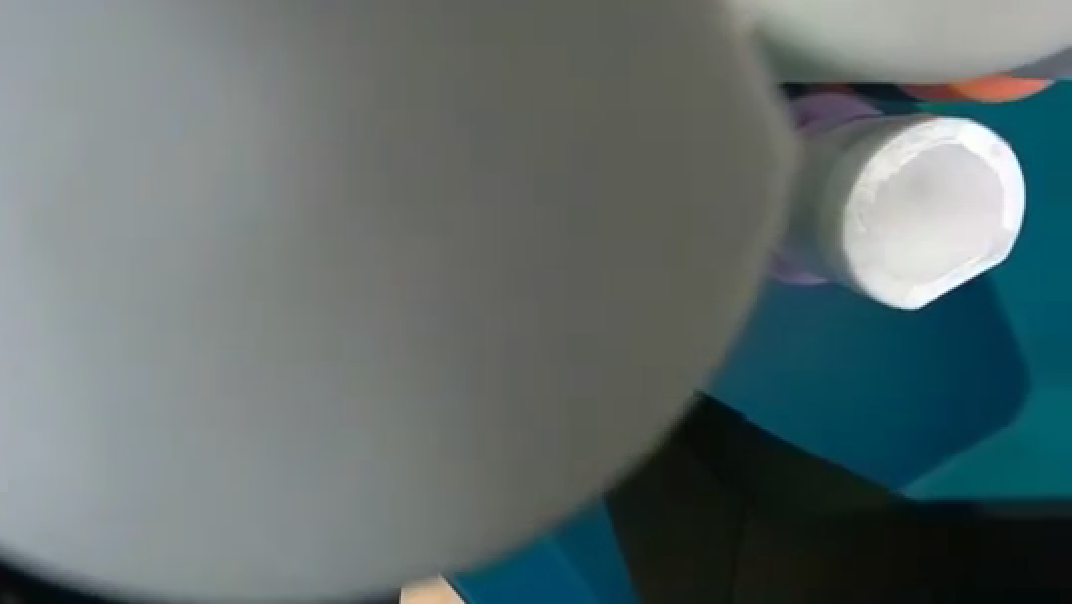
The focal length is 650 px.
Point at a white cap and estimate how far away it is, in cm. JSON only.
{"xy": [909, 214], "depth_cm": 8.7}
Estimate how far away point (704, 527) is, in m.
0.066
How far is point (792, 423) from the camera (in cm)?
21.3
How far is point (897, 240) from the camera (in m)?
0.087
